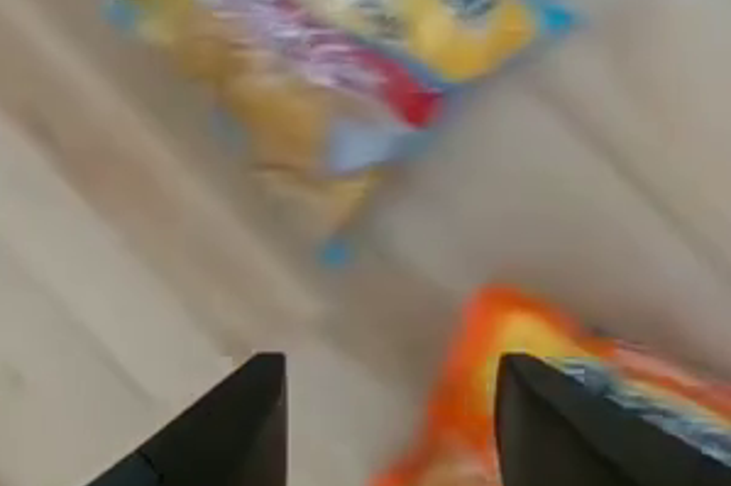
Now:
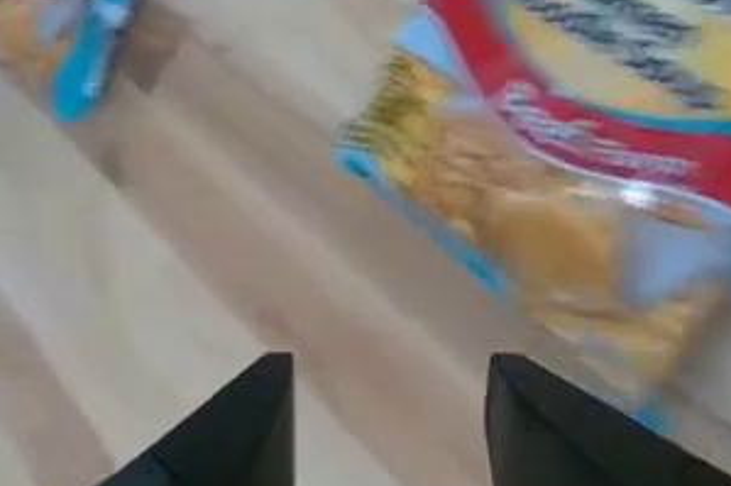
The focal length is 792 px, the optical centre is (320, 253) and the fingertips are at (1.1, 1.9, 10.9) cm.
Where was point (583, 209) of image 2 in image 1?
[300, 102]
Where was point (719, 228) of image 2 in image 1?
[392, 131]
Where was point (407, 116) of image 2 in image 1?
out of view
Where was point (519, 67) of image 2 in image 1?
out of view
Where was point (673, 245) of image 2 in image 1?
[359, 138]
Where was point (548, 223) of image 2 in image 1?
[273, 107]
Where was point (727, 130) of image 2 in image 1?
[403, 59]
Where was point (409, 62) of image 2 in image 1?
out of view
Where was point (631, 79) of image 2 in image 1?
[345, 0]
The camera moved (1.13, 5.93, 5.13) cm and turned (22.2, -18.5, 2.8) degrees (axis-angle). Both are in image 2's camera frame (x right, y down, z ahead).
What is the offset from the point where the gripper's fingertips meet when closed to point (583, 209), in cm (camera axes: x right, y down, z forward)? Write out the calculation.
Match in image 1: (300, 102)
Lens distortion: small
Corrected for the turn = (300, 102) rotated by (-22.2, 18.5, -2.8) degrees = (566, 410)
Parallax in y = 410 − 209 = 201 px
Pixels from centre = 410 − 253 = 157 px
Depth = (focal length × move down − pixels from centre × move ahead) / parallax = (792 × 5.93 − 157 × 5.13) / 201 = (4696.56 − 805.41) / 201 = 3891.15 / 201 = 19.4 cm
Right of the camera = (x − centre x) × depth / focal length = (583 − 320) × 19.4 / 792 = 6.4 cm
Down from the camera = (y − centre y) × depth / focal length = (209 − 253) × 19.4 / 792 = -1.1 cm
Offset = (right, down, depth) − fingertips = (6.4, -1.1, 19.4) − (1.1, 1.9, 10.9) = (5.3, -3.0, 8.5) cm
Would closing now pinch that exact spot? no
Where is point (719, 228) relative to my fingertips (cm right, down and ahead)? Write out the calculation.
Match in image 1: (392, 131)
Lens distortion: small
Corrected for the turn = (392, 131) rotated by (-22.2, 18.5, -2.8) degrees = (675, 437)
Parallax in y = 437 − 228 = 209 px
Pixels from centre = 437 − 253 = 184 px
Depth = (focal length × move down − pixels from centre × move ahead) / parallax = (792 × 5.93 − 184 × 5.13) / 209 = (4696.56 − 943.92) / 209 = 3752.64 / 209 = 18.0 cm
Right of the camera = (x − centre x) × depth / focal length = (719 − 320) × 18.0 / 792 = 9.1 cm
Down from the camera = (y − centre y) × depth / focal length = (228 − 253) × 18.0 / 792 = -0.6 cm
Offset = (right, down, depth) − fingertips = (9.1, -0.6, 18.0) − (1.1, 1.9, 10.9) = (8.0, -2.5, 7.1) cm
Would closing now pinch that exact spot? no
